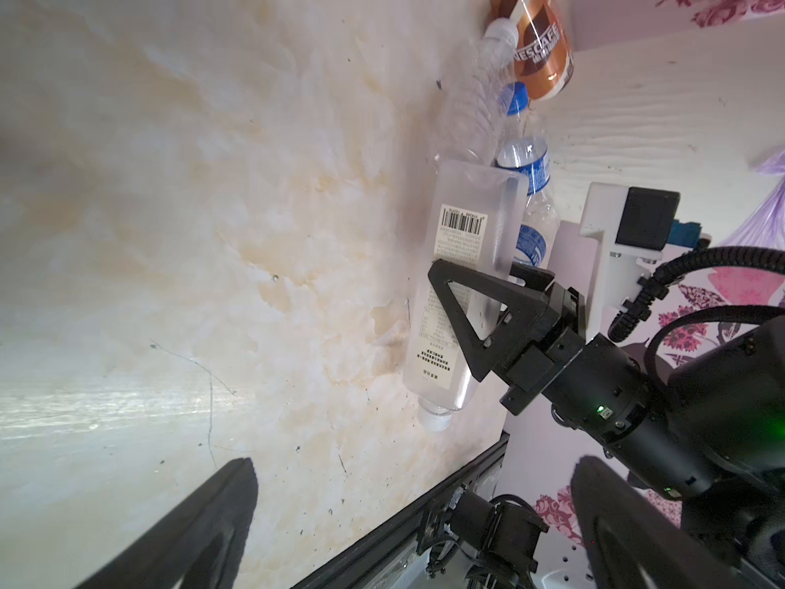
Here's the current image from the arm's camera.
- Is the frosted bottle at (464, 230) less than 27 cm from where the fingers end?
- yes
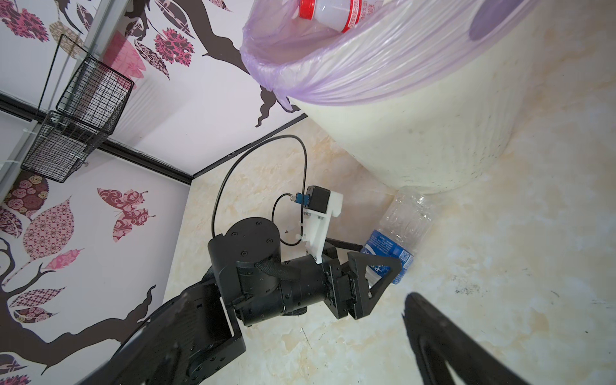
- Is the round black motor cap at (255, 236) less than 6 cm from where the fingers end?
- no
